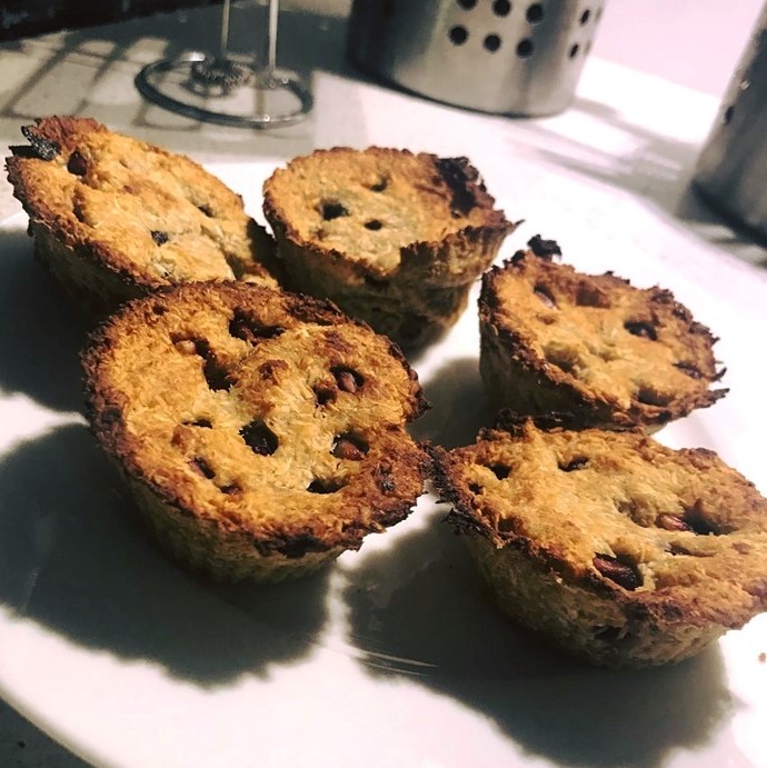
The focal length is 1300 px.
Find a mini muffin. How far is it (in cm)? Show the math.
Pixel: (253, 426)
Edges: (87, 349), (414, 499)
Size in pixels = sqrt((414 - 87)^2 + (499 - 349)^2) = 360 px
Physical size ≈ 6.8 cm
Distance from the camera = focal length * physical size / size in pixels = 1300 * 6.8 / 360 = 24.6 cm
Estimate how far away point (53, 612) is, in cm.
22.2
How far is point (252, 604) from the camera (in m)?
0.239
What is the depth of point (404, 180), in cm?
32.0
